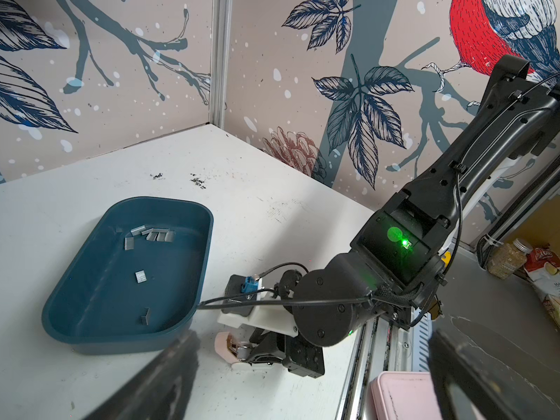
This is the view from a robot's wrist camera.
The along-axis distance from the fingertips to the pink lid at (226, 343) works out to 14 cm.
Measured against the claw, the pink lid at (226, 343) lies left.
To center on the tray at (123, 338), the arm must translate left.
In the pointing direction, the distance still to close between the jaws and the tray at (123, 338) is 12 cm.
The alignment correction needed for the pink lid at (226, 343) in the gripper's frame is 11 cm left and 20 cm down.
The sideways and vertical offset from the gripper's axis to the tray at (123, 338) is 21 cm left and 16 cm down.
